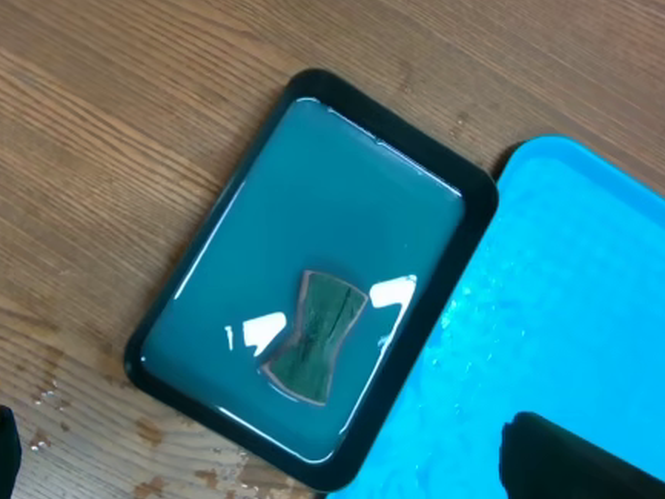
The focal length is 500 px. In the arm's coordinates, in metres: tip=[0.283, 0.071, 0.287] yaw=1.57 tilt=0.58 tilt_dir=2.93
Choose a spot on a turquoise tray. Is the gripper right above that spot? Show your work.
Turquoise tray: pixel (592, 333)
Where the gripper would land: (207, 340)
Error right in the image: about 0.326 m
Error up in the image: about 0.006 m
Image right, in the arm's axes = (cos(yaw), sin(yaw)) = (cos(1.57), sin(1.57)) = (0.001, 1.000)
Image up, in the arm's axes = (-sin(yaw), cos(yaw)) = (-1.000, 0.001)
Move = error right * image right + error up * image up = 0.326 * (0.001, 1.000) + 0.006 * (-1.000, 0.001) = (-0.006, 0.326) m
Goal = tip + move = (0.283, 0.071) + (-0.006, 0.326) = (0.277, 0.397) m
Length of the move = sqrt((-0.006)^2 + 0.326^2) = 0.326 m
Lined up (within 0.02 m)? 0.326 >= 0.02, so no
